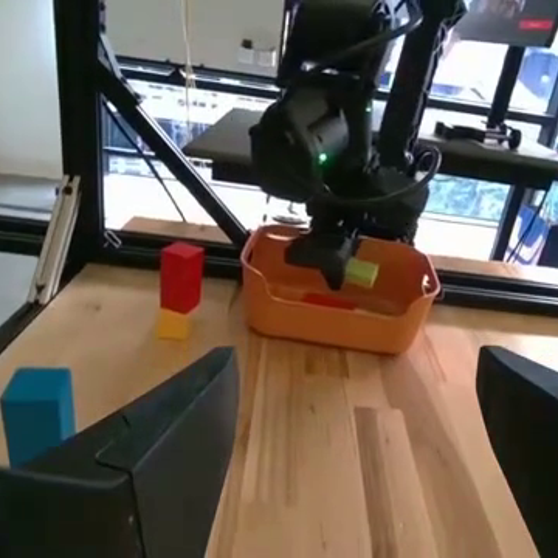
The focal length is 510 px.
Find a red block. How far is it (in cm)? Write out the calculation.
Position in the image: (180, 270)
Opposite edges: (178, 311), (183, 244)
Span in the image = sqrt((183 - 178)^2 + (311 - 244)^2) = 67 px
Real span ≈ 6.6 cm
Depth = focal length * real span / span in the image = 510 * 6.6 / 67 = 50.2 cm
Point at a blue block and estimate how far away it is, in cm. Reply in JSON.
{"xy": [36, 400], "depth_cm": 27.3}
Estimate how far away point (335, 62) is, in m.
0.390
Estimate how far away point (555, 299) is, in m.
0.696
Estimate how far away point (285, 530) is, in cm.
32.5
